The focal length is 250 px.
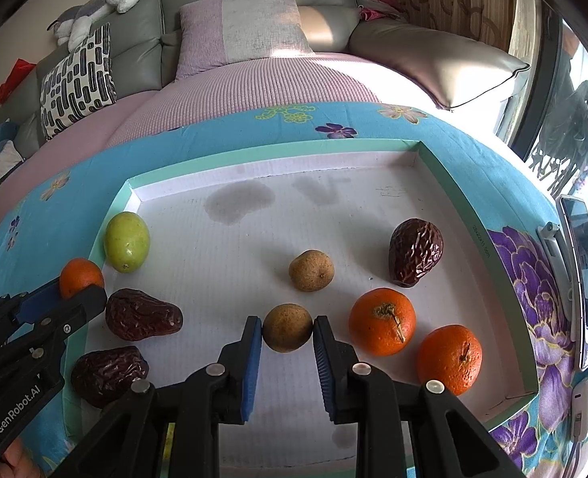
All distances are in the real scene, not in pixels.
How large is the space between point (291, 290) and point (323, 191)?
0.306 feet

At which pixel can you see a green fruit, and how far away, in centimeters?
(127, 241), 14.6 centimeters

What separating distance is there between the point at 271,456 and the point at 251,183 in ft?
0.681

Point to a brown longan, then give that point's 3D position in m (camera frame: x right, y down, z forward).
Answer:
(287, 332), at (-0.003, 0.045, 0.112)

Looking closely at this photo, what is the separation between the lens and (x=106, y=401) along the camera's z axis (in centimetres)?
8.8

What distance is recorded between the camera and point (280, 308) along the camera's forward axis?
120 millimetres

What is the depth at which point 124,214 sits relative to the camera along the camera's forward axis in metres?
0.156

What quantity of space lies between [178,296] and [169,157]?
7.88 inches

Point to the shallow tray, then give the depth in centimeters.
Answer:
[339, 205], 19.3 centimeters

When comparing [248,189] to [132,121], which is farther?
[132,121]

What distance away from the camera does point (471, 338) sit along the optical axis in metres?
0.094

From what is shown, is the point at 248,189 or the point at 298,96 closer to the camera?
the point at 248,189

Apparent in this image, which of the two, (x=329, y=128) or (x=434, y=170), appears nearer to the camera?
(x=434, y=170)

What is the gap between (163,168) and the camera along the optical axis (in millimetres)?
200

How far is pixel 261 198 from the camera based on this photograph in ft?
0.663

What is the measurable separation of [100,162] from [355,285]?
417 millimetres

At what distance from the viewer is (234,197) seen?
8.09 inches

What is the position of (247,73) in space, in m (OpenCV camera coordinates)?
(-0.098, -0.371, 0.451)

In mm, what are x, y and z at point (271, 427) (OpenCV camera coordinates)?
(-11, 99, 102)

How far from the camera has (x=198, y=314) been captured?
0.143 metres
